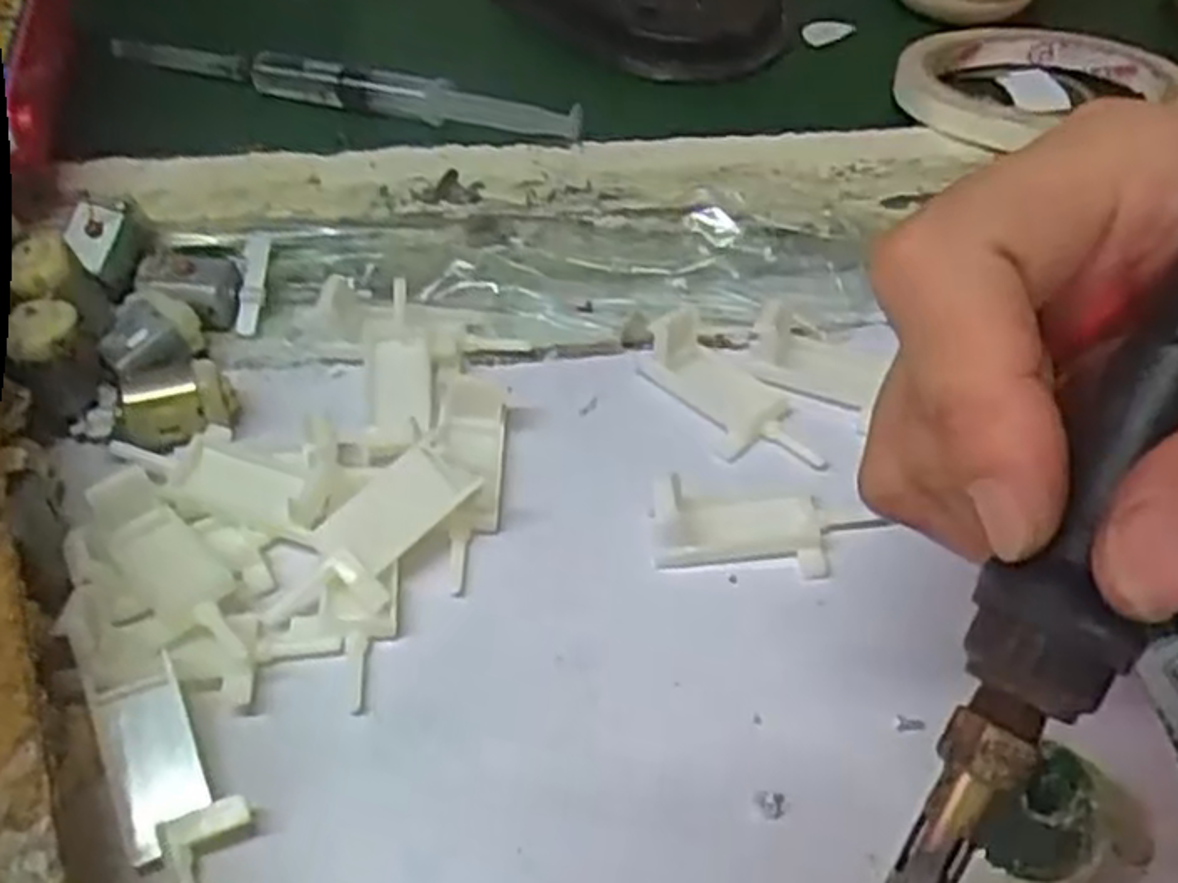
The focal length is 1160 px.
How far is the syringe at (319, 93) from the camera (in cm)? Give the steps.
Endpoints: (110, 45), (581, 129)
True span: about 16.5 cm
Span in pixels = sqrt((581 - 110)^2 + (129 - 45)^2) = 478 px
Distance = focal length * true span / span in pixels = 1160 * 16.5 / 478 = 40.0 cm
